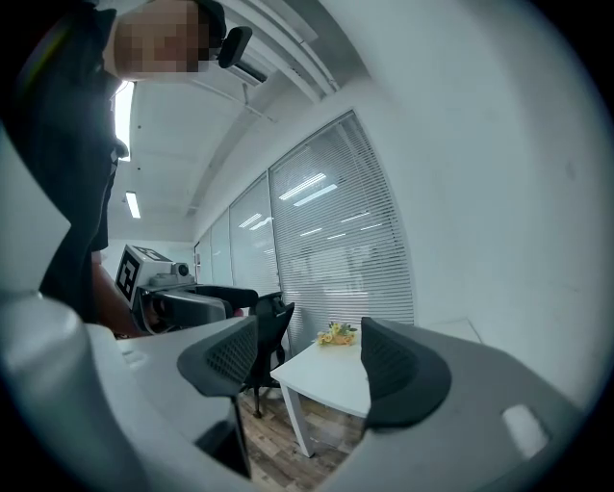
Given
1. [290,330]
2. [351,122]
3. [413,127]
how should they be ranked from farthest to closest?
[290,330], [351,122], [413,127]

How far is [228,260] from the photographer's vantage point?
2313mm

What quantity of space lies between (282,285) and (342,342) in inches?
34.42

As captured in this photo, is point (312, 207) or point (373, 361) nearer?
point (373, 361)

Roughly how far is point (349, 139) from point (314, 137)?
39.0cm

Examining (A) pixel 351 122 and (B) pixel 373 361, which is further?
(A) pixel 351 122

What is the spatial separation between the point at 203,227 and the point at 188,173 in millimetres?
1483

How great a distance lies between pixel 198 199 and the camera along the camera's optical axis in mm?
3786

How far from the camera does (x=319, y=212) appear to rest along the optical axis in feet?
3.878

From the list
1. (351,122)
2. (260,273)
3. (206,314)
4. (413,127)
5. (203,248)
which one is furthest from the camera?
(203,248)

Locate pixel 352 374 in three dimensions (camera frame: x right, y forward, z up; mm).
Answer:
(176, 441, -495)

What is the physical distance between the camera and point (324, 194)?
115.2 centimetres

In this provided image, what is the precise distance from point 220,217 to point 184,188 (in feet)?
6.092

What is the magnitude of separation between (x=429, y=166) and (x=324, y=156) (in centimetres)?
82.7

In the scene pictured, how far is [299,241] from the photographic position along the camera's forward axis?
1.302m

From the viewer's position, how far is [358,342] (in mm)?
681

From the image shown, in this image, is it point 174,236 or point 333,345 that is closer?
point 333,345

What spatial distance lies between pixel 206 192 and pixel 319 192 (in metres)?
3.881

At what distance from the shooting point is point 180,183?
2.849m

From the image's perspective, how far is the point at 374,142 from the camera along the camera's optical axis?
2.849 feet

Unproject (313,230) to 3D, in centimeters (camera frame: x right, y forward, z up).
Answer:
(5.2, 121.4, 12.9)

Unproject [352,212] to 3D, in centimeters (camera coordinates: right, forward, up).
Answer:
(32.7, 100.2, 24.2)

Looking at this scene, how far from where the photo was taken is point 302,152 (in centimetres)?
132.5
